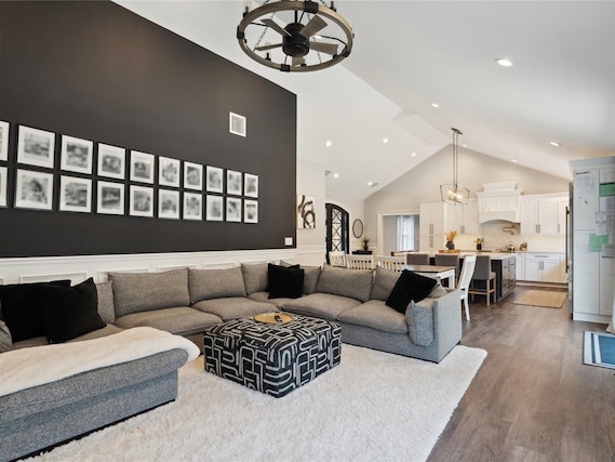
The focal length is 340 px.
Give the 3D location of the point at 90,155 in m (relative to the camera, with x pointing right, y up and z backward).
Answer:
(-2.24, 0.78, -3.58)

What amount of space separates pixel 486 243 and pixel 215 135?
847 cm

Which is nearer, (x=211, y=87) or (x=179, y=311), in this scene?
(x=179, y=311)

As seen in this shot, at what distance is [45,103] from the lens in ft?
10.7

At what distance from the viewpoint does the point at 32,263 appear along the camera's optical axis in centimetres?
317

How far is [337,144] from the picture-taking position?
793 cm

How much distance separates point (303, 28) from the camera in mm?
2582

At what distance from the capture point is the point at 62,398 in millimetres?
1962

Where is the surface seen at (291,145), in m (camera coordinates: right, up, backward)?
(-0.29, 1.52, -6.12)

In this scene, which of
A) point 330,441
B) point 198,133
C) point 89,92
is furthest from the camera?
point 198,133

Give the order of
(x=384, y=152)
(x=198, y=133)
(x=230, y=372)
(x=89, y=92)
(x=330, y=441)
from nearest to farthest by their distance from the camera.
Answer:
(x=330, y=441), (x=230, y=372), (x=89, y=92), (x=198, y=133), (x=384, y=152)

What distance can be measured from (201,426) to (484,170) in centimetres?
1018

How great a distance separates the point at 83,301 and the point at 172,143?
224 centimetres

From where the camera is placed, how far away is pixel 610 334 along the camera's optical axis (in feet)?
14.3

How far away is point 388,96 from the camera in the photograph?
6661 millimetres

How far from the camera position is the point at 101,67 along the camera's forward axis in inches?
145

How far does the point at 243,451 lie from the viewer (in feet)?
6.53

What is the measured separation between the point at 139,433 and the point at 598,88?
4488 mm

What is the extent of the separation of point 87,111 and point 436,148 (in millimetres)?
9426

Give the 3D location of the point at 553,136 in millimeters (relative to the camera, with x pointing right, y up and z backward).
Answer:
(3655, 1396, -5068)

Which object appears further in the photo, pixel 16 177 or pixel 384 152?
pixel 384 152

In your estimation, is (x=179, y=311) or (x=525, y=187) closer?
(x=179, y=311)

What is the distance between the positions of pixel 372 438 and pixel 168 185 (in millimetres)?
3552
